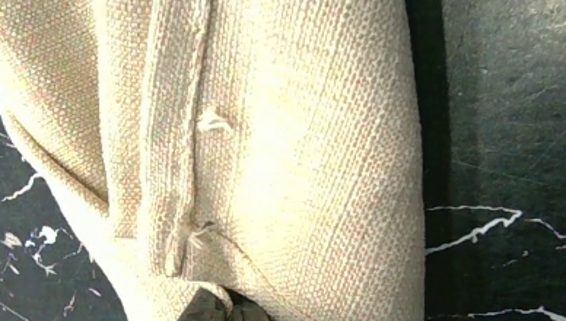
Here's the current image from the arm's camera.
**Question:** Camera distance of the napkin located at x=273, y=88?
**Answer:** 11.2 cm

**Question:** Estimate depth: the spot at x=353, y=240.
**Answer:** 11.1 cm

**Question:** Given 20 cm, is the spot at x=455, y=101 nearer the camera than that? (yes/no)
**Answer:** Yes

**Question:** Estimate the camera's range to the spot at x=543, y=272.
**Answer:** 11.3 cm

**Question:** Camera-to-spot at x=210, y=164 range?
**Answer:** 12.2 cm

